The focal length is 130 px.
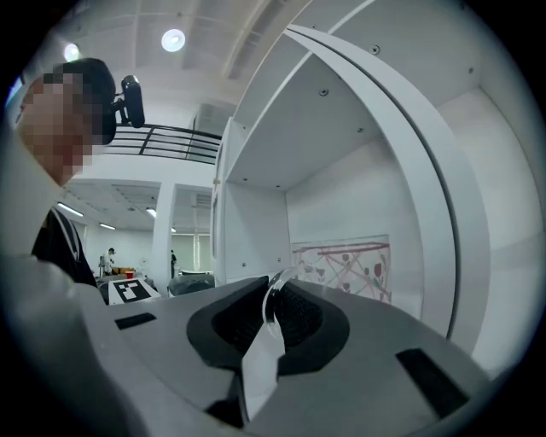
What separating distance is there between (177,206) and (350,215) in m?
3.444

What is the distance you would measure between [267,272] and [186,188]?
2.083 meters

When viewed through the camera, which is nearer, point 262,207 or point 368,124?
point 368,124

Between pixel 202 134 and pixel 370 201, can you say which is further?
pixel 202 134

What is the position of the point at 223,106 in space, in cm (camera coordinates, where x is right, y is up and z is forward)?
(-127.2, 278.3, 254.7)

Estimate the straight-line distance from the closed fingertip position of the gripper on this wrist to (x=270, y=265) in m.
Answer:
0.326

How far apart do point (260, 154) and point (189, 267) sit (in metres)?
6.243

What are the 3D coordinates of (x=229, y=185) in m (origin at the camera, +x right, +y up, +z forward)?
(-0.144, 0.101, 0.401)

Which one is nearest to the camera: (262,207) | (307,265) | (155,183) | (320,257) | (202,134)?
(320,257)

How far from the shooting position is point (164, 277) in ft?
4.179

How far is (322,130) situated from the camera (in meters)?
0.224

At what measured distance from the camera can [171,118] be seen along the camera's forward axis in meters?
2.026

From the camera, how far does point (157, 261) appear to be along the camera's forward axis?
4.214ft

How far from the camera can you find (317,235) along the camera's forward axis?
37.4 centimetres

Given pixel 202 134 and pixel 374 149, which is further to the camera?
pixel 202 134

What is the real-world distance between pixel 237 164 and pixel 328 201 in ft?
0.879

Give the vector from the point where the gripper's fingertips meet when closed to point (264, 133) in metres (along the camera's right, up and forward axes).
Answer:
(-0.010, 0.218, 0.124)

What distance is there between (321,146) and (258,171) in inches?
7.27

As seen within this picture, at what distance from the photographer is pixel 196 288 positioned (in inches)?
36.83

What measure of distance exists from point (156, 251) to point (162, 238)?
0.614 ft

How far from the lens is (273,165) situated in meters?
0.340

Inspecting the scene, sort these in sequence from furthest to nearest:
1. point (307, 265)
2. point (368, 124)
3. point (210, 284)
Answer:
point (210, 284) > point (307, 265) > point (368, 124)

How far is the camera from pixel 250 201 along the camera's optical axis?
1.406 ft

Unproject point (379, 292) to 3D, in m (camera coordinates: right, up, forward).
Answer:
(0.232, -0.167, 0.213)

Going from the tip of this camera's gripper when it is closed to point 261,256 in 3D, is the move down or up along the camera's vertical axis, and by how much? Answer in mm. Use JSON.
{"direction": "down", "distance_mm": 75}

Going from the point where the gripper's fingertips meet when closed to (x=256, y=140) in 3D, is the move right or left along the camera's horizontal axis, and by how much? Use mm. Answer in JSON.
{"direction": "left", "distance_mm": 29}

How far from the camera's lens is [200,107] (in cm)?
240.8
